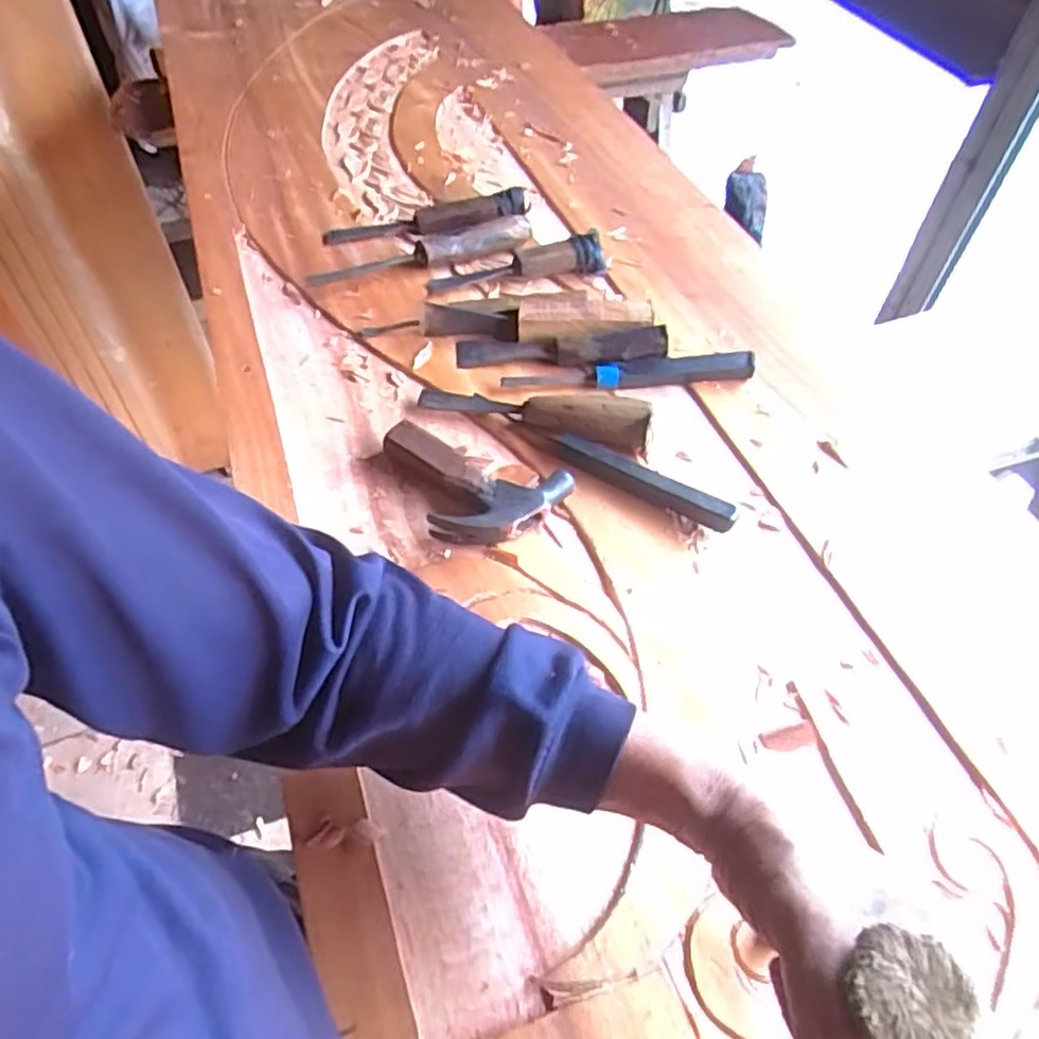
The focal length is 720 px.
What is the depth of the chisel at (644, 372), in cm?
65.0
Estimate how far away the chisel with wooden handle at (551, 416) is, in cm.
60.7
